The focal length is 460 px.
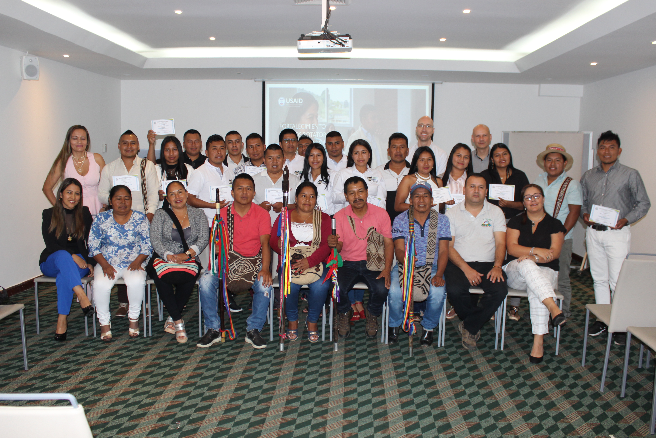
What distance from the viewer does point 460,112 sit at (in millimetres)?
7908

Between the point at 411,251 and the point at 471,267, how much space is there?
0.61 meters

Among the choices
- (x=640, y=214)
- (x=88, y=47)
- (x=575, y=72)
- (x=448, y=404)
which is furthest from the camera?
(x=575, y=72)

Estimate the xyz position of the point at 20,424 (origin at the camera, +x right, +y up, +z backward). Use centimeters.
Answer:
(-90, -60, -135)

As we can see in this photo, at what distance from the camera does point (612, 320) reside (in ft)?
10.0

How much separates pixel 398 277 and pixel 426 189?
0.77 meters

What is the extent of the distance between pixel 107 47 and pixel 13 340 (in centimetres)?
362

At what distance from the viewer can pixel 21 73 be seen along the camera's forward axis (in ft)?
17.7

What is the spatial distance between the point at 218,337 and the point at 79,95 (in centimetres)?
468

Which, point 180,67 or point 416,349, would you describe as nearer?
point 416,349

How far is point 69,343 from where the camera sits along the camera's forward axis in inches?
154

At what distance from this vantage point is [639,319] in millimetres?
3055

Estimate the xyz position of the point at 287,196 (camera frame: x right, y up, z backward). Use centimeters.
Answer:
(-34, 20, -396)

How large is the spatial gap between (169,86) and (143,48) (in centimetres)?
120

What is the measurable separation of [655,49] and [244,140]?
19.8 feet

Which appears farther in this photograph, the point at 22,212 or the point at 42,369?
the point at 22,212

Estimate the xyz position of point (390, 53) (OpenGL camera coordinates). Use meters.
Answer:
(0.92, 2.44, -6.85)

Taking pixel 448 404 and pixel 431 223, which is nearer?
pixel 448 404

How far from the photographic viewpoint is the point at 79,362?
3.55 m

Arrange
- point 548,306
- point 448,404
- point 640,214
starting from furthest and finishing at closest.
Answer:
point 640,214
point 548,306
point 448,404

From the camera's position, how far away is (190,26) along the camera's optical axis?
5304 millimetres

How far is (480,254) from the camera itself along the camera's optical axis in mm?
3976

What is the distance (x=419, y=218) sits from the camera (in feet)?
12.9
